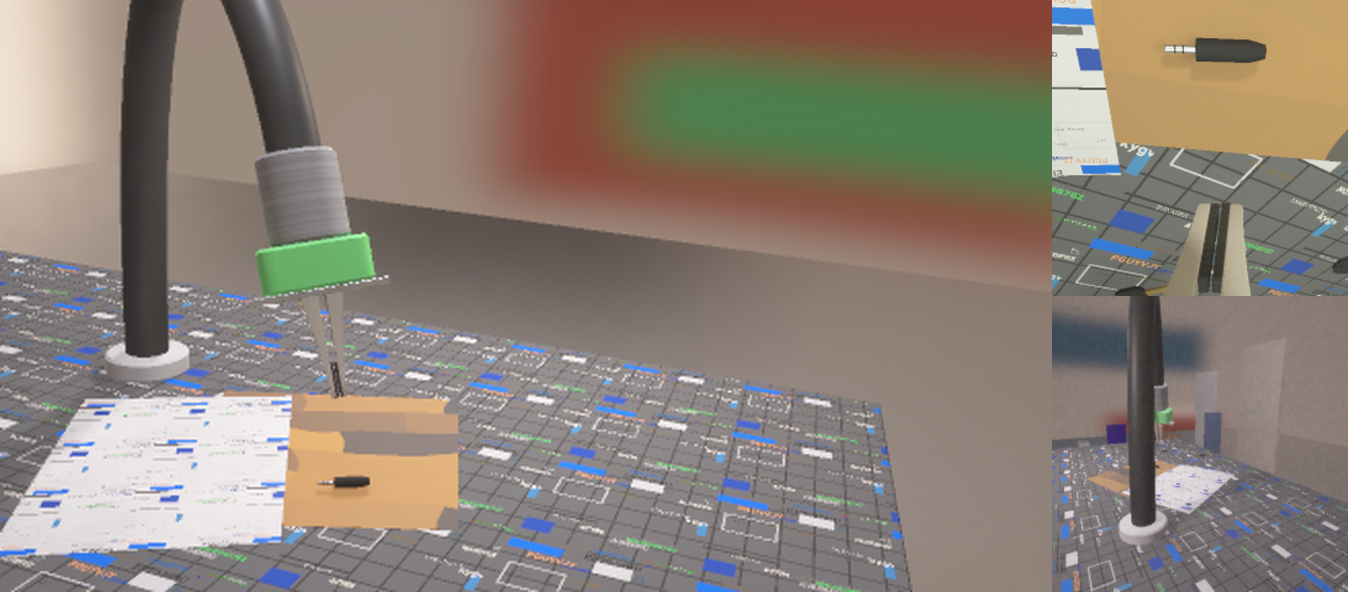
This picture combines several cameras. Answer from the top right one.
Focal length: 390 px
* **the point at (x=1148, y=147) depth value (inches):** 8.7
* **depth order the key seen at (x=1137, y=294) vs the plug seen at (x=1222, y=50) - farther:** key
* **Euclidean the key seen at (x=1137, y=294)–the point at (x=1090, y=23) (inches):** 9.5
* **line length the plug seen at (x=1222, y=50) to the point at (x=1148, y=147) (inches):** 3.0
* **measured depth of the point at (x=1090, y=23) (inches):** 6.7
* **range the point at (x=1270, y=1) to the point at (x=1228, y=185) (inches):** 4.7
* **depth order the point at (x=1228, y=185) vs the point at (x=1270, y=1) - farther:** point at (x=1228, y=185)
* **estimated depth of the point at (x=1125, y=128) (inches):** 8.3
